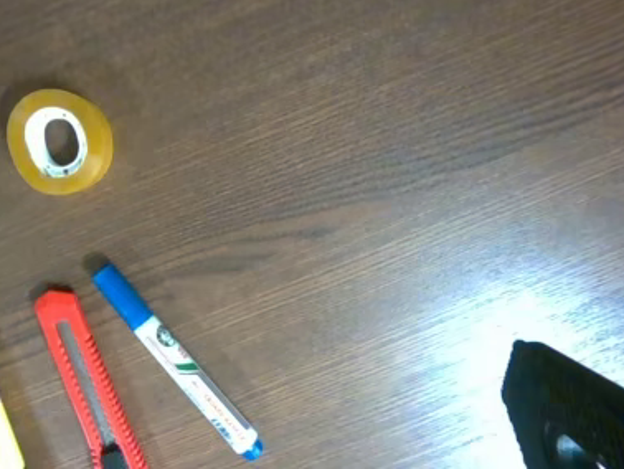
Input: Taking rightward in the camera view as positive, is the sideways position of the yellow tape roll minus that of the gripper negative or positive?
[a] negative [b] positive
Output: [a]
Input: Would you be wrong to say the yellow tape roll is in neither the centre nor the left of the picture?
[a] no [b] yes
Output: [b]
